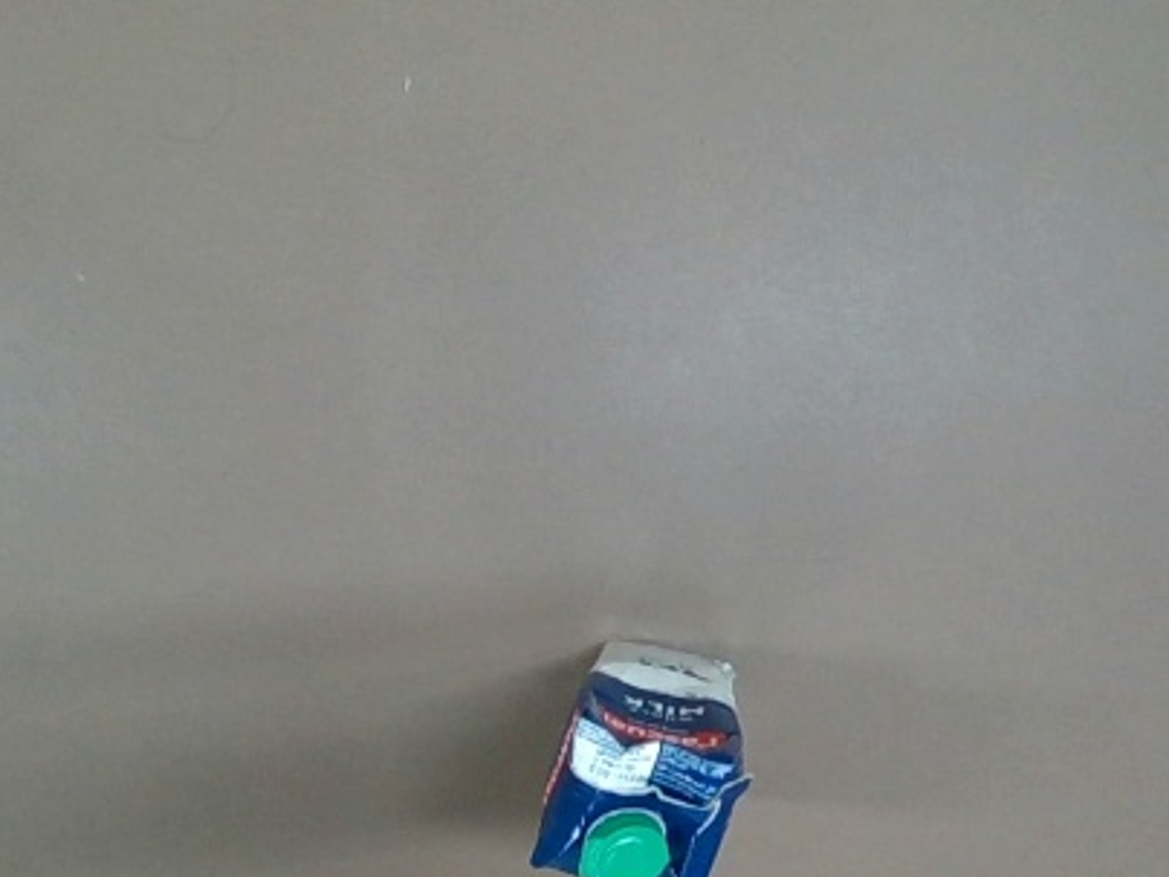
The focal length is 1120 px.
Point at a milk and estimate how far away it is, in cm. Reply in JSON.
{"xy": [649, 800], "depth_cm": 42.5}
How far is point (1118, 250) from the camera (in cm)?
60.4
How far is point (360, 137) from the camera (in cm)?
59.2
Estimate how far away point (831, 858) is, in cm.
63.6
